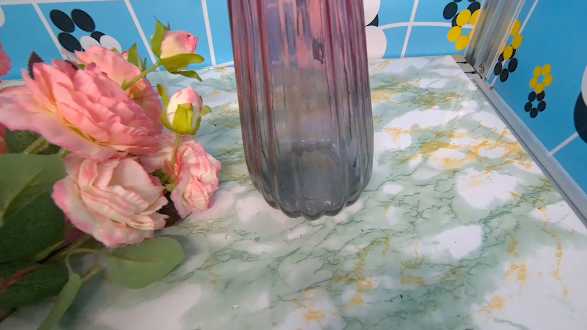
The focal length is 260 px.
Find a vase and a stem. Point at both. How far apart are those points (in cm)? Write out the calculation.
Vase: pixel (296, 17), depth ≈ 12.3 cm
Stem: pixel (128, 84), depth ≈ 16.4 cm
Difference across the image ≈ 11.2 cm
Depth difference = 16.4 - 12.3 = 4.1 cm
Straight-line distance = sqrt(difference across the image^2 + depth difference^2) = sqrt(11.2^2 + 4.1^2) = 11.9 cm
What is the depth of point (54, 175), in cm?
14.5
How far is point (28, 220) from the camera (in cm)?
14.4
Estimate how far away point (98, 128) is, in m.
0.145
